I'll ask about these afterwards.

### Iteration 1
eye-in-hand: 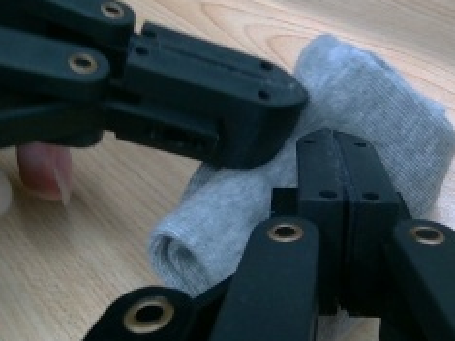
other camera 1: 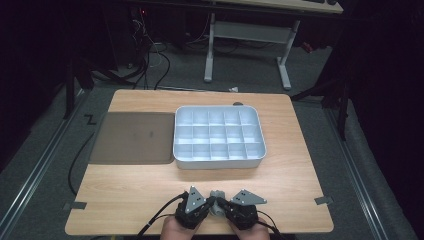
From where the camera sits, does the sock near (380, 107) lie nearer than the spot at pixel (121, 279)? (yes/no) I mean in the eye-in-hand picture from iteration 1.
Yes

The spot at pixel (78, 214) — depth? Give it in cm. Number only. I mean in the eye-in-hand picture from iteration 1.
15.0


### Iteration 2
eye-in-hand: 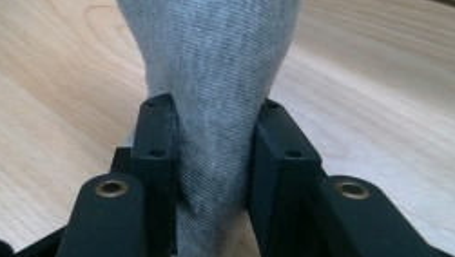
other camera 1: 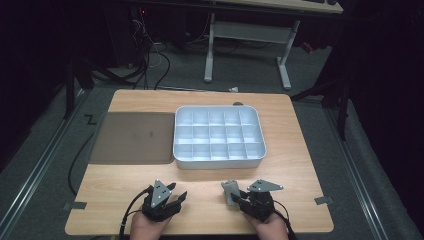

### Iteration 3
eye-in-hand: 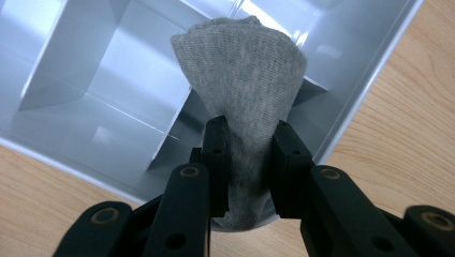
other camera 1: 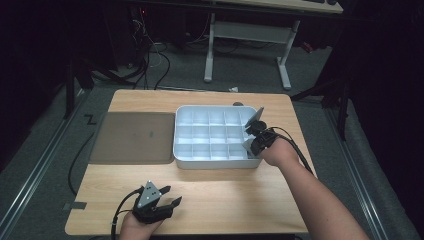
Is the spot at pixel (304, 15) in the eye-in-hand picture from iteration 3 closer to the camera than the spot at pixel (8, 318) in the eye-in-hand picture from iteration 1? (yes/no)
No

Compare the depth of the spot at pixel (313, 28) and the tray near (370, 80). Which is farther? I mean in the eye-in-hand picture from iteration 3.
spot at pixel (313, 28)

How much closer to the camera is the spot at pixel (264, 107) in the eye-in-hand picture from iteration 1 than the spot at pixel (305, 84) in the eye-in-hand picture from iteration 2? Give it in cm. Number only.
5.8

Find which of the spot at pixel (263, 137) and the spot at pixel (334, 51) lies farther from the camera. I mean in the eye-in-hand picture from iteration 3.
spot at pixel (334, 51)

